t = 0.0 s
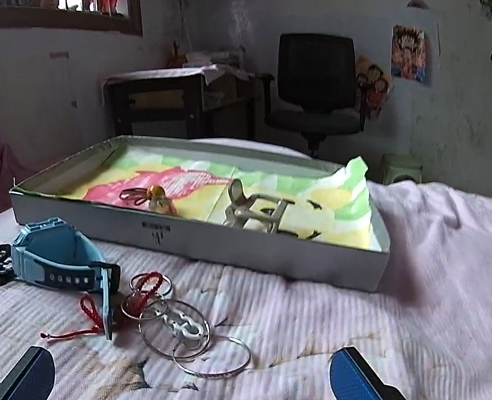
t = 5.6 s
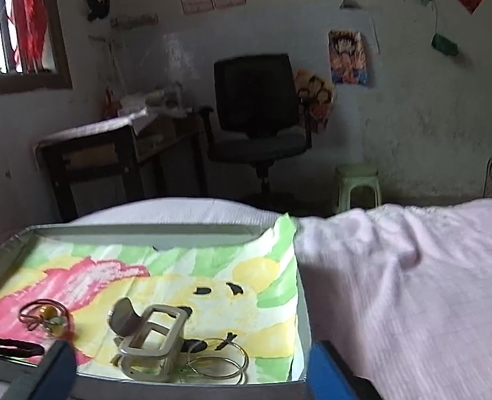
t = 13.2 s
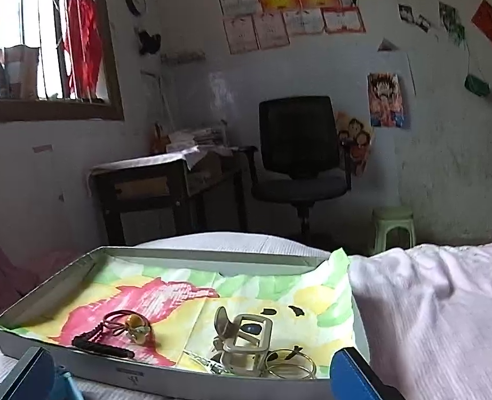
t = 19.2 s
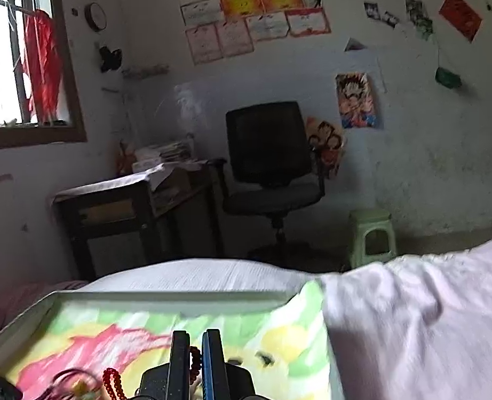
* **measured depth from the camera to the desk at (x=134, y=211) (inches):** 41
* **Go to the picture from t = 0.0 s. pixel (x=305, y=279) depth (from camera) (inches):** 9
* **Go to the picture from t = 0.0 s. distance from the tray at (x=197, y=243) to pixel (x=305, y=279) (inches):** 3
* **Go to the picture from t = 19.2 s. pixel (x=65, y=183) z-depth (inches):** 46
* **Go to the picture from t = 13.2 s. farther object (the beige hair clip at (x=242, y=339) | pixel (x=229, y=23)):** pixel (x=229, y=23)
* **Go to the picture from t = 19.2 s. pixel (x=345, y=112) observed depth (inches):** 80
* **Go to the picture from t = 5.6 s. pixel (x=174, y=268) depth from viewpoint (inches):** 14
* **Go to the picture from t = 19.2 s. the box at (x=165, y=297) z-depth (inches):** 16
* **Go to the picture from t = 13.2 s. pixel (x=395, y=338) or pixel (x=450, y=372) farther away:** pixel (x=395, y=338)
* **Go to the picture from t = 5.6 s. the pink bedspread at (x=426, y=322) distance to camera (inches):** 10
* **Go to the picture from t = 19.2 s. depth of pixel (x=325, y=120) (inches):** 81
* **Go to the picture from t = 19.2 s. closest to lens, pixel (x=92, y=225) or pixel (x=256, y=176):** pixel (x=92, y=225)
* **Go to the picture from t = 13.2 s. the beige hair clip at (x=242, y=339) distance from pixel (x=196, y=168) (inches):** 45
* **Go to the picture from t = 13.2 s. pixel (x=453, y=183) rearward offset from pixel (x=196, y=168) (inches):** 25
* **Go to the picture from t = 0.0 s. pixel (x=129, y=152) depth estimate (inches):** 18
